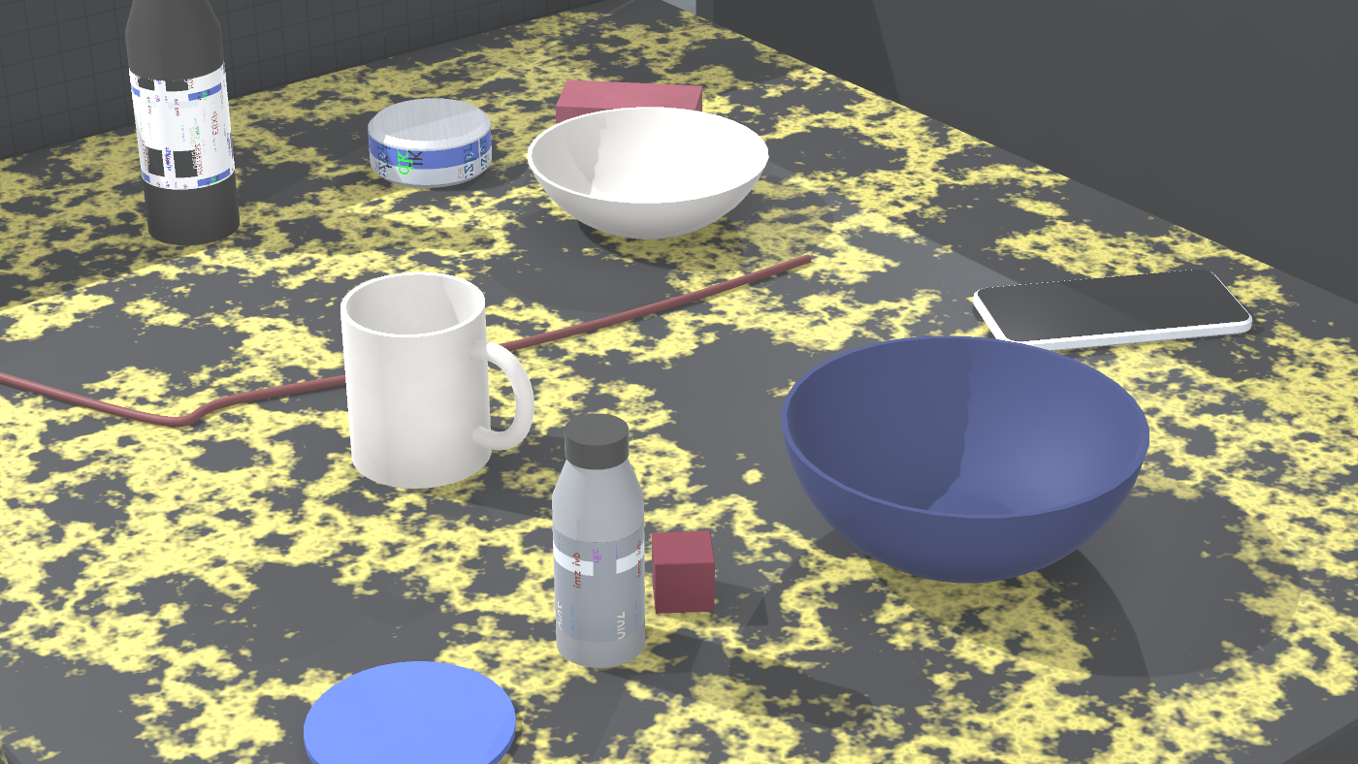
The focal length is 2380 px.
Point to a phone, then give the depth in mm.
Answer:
[1113, 310], 1458 mm

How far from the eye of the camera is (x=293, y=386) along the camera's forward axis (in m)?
1.38

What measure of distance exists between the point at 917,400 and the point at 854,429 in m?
0.04

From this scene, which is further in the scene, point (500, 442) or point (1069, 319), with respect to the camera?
point (1069, 319)

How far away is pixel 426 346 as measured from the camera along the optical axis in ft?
4.10

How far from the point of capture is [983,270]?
1525 millimetres

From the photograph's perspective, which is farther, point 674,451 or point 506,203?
point 506,203

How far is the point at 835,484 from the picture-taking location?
115.9 centimetres

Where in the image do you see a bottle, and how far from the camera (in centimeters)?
(598, 546), 111.2 centimeters

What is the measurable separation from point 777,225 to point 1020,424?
34.4cm

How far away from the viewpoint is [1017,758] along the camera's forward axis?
1.08 metres

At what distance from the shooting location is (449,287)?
51.60 inches

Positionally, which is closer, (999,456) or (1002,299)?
(999,456)

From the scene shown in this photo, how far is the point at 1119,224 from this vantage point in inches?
62.44

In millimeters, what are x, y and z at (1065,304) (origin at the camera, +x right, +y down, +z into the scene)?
(238, -47, 1465)

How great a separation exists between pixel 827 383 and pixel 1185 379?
253 mm

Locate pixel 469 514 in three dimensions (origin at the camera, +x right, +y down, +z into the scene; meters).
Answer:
(-0.111, 0.070, 1.268)

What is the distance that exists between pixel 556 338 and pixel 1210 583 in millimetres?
433

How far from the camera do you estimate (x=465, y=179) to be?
164.1cm
